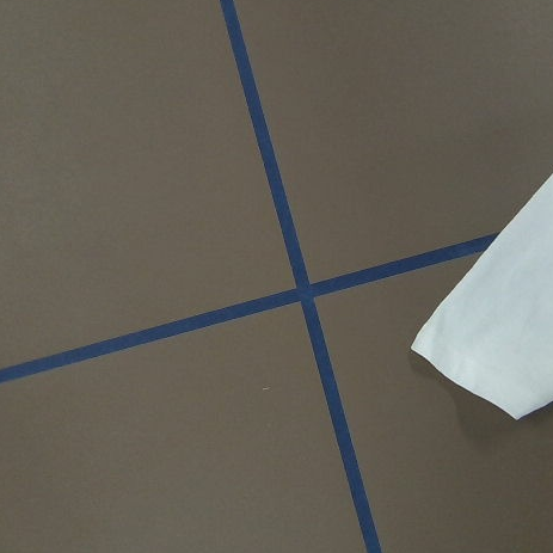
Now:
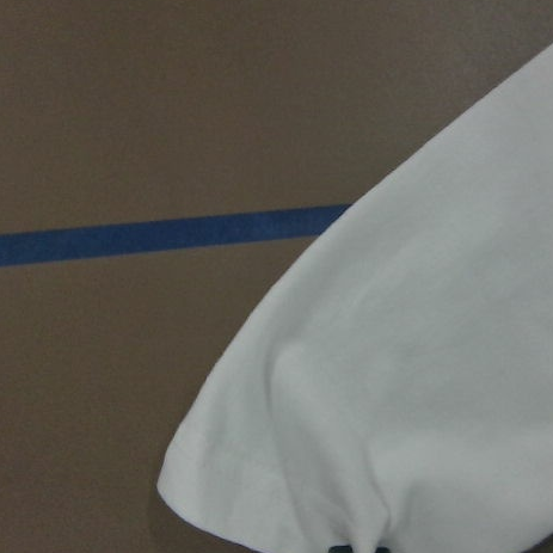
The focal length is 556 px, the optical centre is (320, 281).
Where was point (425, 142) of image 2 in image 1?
[534, 193]
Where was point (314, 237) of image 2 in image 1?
[486, 250]
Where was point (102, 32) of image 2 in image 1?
[375, 173]
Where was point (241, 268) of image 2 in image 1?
[456, 270]
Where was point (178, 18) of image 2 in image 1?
[407, 157]
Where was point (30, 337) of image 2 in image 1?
[375, 312]
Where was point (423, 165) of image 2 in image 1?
[534, 206]
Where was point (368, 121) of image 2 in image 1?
[504, 189]
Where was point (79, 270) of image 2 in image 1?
[388, 281]
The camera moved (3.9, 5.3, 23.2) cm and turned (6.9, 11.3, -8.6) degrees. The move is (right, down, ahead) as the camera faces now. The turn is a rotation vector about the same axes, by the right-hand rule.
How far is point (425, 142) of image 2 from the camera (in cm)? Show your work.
Same point in image 1: (534, 193)
Lens distortion: small
Without the rotation = (534, 193) rotated by (-6.9, -11.3, 8.6) degrees = (420, 286)
Parallax in y = 286 - 142 = 144 px
Pixels from centre = 286 - 281 = 5 px
Depth = (focal length * move down - pixels from centre * move ahead) / parallax = (556 * 5.3 - 5 * 23.2) / 144 = (2946.8 - 116) / 144 = 2830.8 / 144 = 19.7 cm
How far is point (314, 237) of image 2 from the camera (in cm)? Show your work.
Same point in image 1: (486, 250)
Lens distortion: small
Without the rotation = (486, 250) rotated by (-6.9, -11.3, 8.6) degrees = (370, 333)
Parallax in y = 333 - 237 = 96 px
Pixels from centre = 333 - 281 = 52 px
Depth = (focal length * move down - pixels from centre * move ahead) / parallax = (556 * 5.3 - 52 * 23.2) / 96 = (2946.8 - 1206.4) / 96 = 1740.4 / 96 = 18.1 cm
